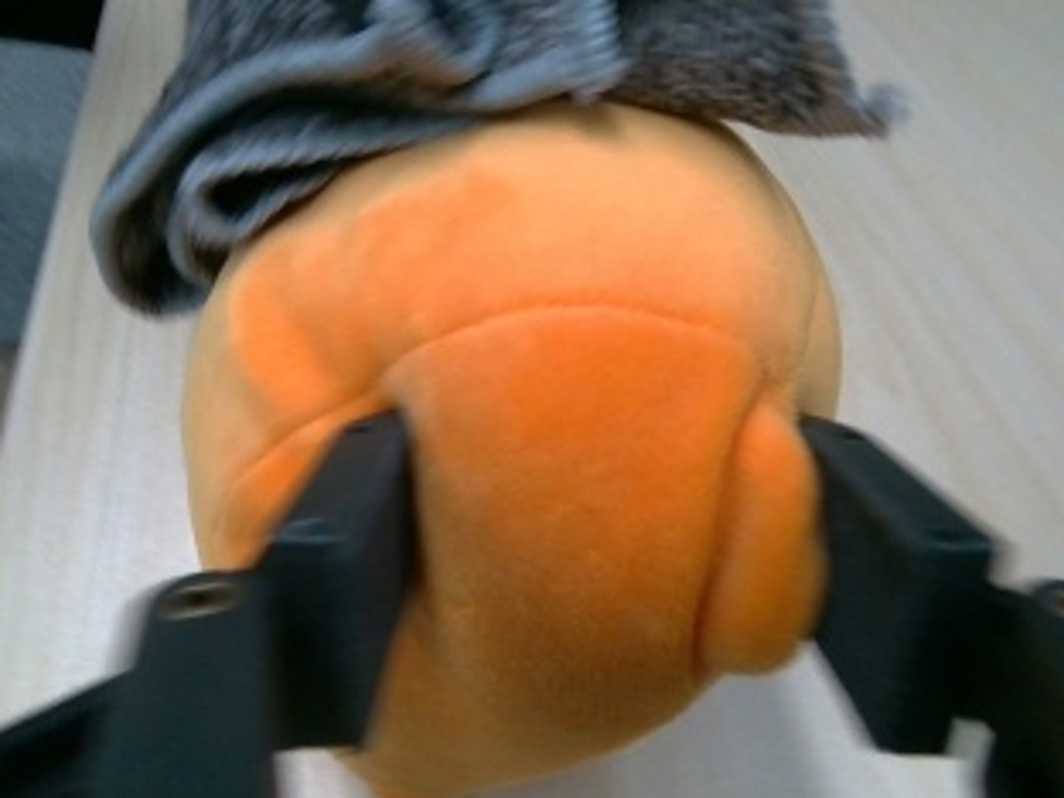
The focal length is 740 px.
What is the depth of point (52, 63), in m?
1.389
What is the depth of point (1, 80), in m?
1.342
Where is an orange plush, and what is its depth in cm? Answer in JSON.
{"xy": [543, 284], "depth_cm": 8.4}
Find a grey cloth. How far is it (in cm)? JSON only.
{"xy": [318, 83], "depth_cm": 9.5}
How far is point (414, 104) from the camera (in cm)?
9.5
